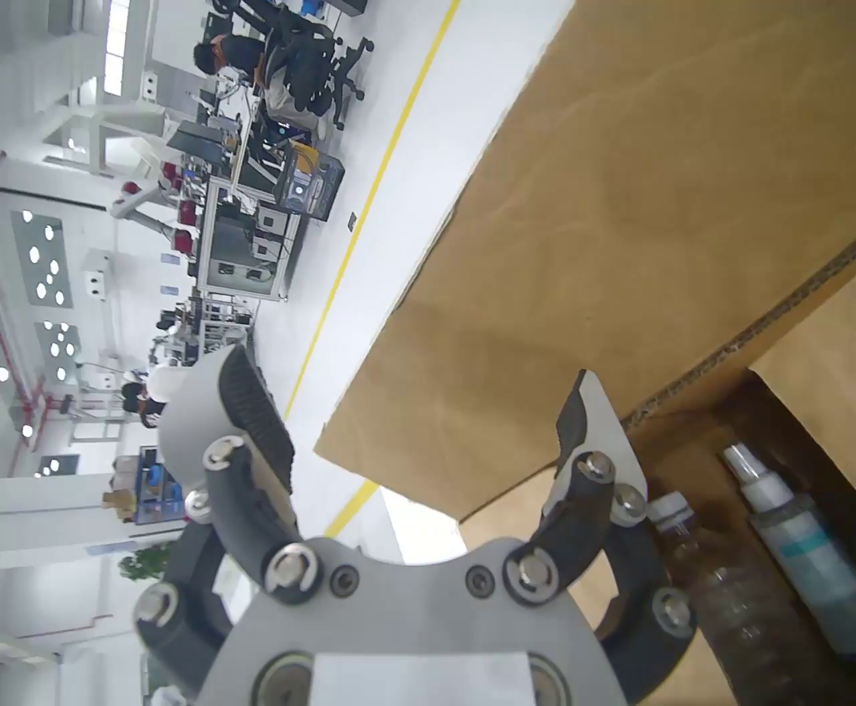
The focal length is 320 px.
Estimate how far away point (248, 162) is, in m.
2.512
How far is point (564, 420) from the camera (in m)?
0.111
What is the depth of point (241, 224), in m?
3.210
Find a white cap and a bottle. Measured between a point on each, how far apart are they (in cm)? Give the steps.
White cap: pixel (741, 459), depth ≈ 20.2 cm
Bottle: pixel (726, 604), depth ≈ 19.3 cm
Difference in the image plane ≈ 9.9 cm
Depth difference = 20.2 - 19.3 = 0.9 cm
Total distance = sqrt(difference in the image plane^2 + depth difference^2) = sqrt(9.9^2 + 0.9^2) = 9.9 cm
